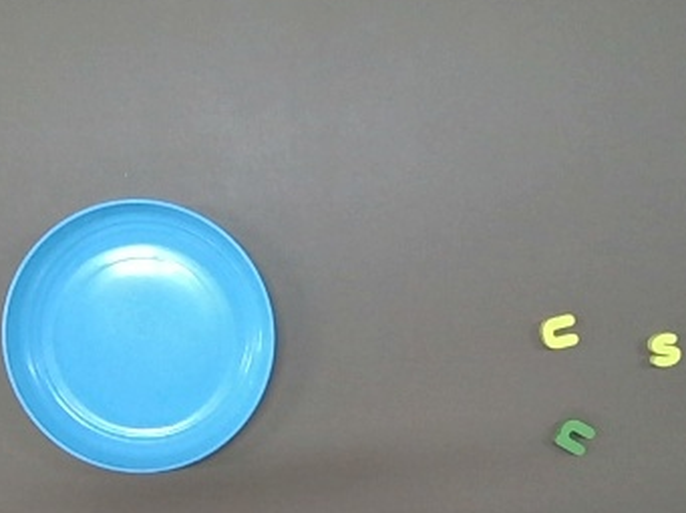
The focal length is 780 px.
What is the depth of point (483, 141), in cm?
56.1
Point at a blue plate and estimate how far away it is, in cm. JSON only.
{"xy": [137, 334], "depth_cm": 58.0}
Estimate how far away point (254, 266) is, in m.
0.577
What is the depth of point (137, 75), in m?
0.564
